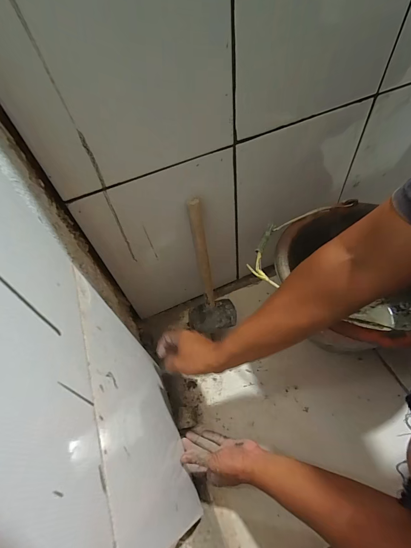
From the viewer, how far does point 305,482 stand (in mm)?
353

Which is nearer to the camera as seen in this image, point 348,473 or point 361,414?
point 348,473

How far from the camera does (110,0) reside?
0.22 metres

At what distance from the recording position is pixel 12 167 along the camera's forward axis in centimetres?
26.1

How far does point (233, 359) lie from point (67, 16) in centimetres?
41.5

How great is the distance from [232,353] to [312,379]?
0.796ft

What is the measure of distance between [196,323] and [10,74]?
423 millimetres

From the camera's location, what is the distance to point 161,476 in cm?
45.2

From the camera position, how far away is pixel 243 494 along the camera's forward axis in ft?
1.48

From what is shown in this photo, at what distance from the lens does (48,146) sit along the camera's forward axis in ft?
1.13

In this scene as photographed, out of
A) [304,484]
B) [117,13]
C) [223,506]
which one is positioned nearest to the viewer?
[117,13]

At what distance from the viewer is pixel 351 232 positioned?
1.002 ft

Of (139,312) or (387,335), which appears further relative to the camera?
(139,312)

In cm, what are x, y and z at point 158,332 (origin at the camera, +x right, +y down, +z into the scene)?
(-10.5, 13.3, 62.9)

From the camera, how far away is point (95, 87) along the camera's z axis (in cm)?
32.2

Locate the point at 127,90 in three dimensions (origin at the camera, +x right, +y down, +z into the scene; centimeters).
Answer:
(-9.0, -21.4, 32.4)

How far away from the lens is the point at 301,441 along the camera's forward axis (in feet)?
1.61

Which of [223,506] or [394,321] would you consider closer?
[223,506]

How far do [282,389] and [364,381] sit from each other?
0.16 metres

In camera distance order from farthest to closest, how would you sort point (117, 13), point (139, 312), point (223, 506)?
point (139, 312), point (223, 506), point (117, 13)

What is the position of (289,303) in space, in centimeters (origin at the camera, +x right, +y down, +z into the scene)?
(10.6, 3.7, 35.4)

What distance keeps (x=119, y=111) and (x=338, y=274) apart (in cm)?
33.5

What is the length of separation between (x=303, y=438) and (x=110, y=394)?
0.36m
